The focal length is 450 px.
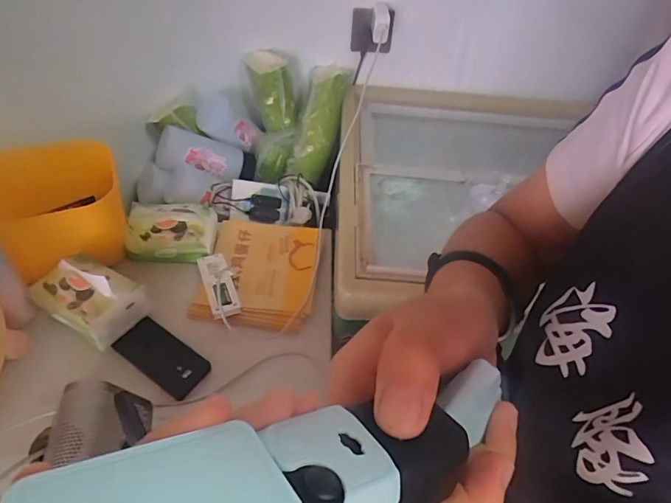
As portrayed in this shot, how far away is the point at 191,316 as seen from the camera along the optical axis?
70.9cm

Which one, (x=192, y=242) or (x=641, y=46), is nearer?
(x=192, y=242)

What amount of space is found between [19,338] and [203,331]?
0.824 ft

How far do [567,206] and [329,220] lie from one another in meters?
0.61

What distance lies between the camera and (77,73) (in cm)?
74.8

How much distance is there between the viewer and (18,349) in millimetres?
633

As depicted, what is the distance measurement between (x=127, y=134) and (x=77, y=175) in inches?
8.36

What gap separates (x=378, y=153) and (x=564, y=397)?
2.770ft

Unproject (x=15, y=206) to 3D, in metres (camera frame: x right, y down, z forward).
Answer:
(-0.568, -0.079, 0.798)

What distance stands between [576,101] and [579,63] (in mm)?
87

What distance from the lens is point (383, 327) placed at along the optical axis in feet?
0.60

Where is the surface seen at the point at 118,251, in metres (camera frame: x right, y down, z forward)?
(-0.376, -0.001, 0.777)

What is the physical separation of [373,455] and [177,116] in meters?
0.92

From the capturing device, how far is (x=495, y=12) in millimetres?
957

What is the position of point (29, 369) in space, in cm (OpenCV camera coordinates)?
(-43.1, 16.5, 63.2)

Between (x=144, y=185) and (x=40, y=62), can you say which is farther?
(x=144, y=185)

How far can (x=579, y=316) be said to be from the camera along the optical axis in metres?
0.24

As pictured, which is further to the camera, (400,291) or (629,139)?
(400,291)

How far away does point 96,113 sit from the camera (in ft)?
2.92

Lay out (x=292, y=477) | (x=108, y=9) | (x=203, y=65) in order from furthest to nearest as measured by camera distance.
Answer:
(x=203, y=65) > (x=108, y=9) > (x=292, y=477)

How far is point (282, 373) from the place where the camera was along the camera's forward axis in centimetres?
66.0

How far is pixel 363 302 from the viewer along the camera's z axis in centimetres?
64.4

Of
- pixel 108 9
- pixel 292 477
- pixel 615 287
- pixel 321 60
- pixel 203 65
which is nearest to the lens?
pixel 292 477
